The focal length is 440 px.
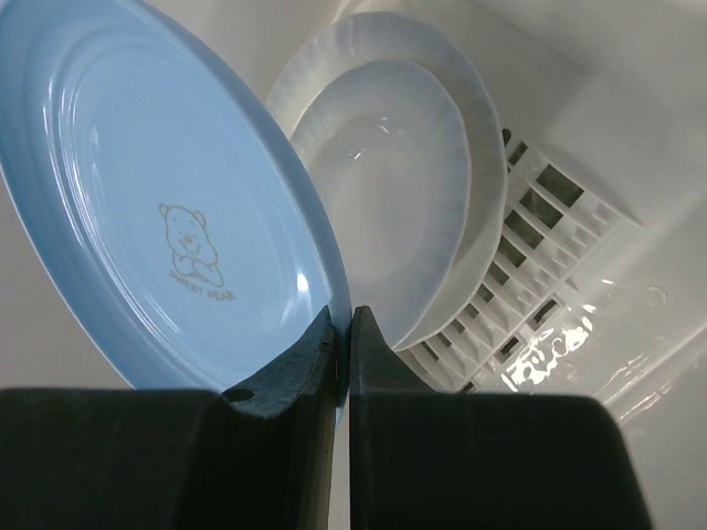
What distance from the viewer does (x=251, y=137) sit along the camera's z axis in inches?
4.32

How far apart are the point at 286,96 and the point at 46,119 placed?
15.1 cm

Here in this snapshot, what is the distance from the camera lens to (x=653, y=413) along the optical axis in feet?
0.71

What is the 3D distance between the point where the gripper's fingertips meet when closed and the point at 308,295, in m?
0.02

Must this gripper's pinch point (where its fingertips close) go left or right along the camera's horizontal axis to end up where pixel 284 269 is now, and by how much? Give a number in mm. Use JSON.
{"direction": "left", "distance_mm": 23}

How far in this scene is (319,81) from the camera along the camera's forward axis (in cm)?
28.1

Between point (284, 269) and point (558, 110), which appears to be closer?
point (284, 269)

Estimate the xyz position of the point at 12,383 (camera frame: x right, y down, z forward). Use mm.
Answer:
(-446, 154, 547)

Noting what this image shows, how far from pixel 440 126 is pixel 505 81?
0.06m

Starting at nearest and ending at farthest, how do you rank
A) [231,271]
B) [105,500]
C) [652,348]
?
[105,500]
[231,271]
[652,348]

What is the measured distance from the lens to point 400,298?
0.23 meters

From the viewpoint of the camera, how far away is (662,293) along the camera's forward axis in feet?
0.67

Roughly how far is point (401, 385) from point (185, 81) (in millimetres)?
114

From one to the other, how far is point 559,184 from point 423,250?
0.264 feet

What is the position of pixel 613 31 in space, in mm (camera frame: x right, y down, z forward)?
(119, -110, 203)

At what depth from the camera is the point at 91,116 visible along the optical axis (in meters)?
0.18

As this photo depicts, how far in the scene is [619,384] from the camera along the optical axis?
22.1 cm

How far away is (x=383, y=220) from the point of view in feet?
0.87

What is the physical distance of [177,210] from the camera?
0.18 m

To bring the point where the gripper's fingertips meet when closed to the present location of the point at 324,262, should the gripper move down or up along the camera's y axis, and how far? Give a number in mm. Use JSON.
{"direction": "up", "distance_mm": 19}

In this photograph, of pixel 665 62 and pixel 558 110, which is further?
pixel 558 110

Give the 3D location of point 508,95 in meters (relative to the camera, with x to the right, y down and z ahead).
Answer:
(0.082, -0.093, 0.240)

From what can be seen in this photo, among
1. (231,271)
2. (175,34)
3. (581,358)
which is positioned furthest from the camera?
(581,358)

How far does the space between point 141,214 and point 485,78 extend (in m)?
0.20

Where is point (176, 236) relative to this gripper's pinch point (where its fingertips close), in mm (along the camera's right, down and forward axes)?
(-75, -30, 39)

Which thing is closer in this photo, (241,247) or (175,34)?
(175,34)

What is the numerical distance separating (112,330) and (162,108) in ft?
0.45
